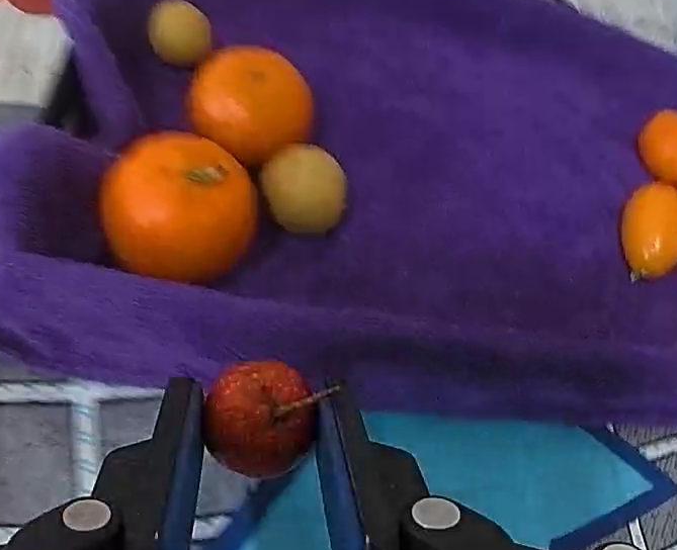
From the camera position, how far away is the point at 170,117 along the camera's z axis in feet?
0.668

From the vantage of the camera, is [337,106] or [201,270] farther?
[337,106]

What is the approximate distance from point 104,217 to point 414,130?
136mm

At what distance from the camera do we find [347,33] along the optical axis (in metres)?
0.270

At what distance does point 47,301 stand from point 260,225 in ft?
0.250

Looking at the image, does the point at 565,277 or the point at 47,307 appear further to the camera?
the point at 565,277

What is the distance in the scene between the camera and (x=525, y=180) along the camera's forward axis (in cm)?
25.0

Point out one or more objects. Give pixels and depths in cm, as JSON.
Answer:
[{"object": "small red fruit", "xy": [258, 419], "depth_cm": 11.7}, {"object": "fuzzy purple towel", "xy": [470, 142], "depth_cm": 25.2}]

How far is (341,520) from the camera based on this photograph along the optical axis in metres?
0.088

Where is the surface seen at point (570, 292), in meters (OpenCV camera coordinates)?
(0.087, 0.007, 0.223)

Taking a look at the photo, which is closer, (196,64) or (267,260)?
(267,260)

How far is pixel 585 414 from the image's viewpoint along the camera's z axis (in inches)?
7.39

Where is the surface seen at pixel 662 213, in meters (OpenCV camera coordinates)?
(0.134, -0.023, 0.231)

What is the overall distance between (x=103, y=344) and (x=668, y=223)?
0.214m

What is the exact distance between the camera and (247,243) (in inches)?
6.61

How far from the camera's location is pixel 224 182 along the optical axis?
15.8 centimetres

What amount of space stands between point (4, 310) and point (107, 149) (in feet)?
0.196

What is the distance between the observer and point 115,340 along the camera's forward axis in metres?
0.141
